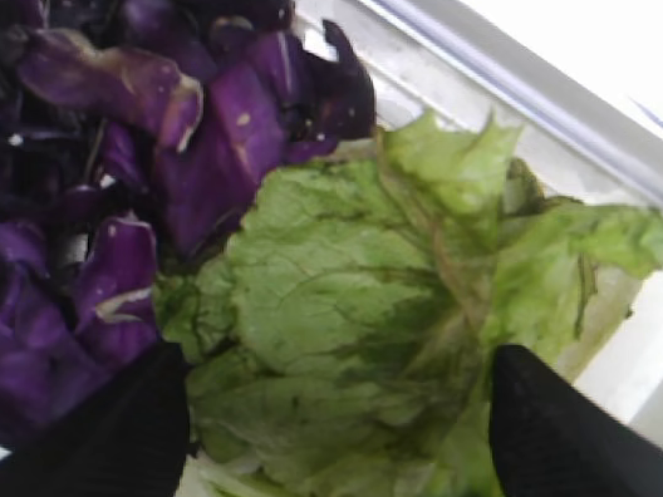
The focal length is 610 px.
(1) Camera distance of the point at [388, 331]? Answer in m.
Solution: Approx. 0.125 m
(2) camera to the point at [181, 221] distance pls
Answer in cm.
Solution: Approx. 13.9 cm
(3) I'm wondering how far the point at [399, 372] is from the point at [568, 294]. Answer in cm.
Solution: Approx. 4.4 cm
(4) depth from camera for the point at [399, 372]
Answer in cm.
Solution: Approx. 11.9 cm
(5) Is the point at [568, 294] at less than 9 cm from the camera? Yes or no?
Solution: No
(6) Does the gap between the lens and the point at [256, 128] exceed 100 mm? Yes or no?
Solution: Yes
